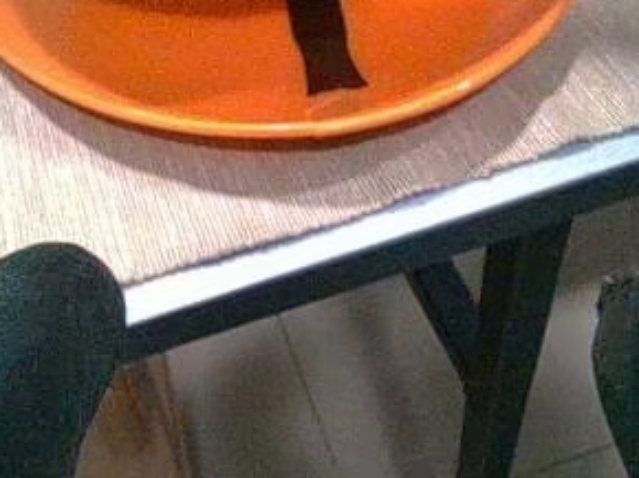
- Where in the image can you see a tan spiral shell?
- not in frame
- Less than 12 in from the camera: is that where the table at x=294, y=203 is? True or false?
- true
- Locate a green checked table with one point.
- can't see any green checked table
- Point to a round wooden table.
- not visible
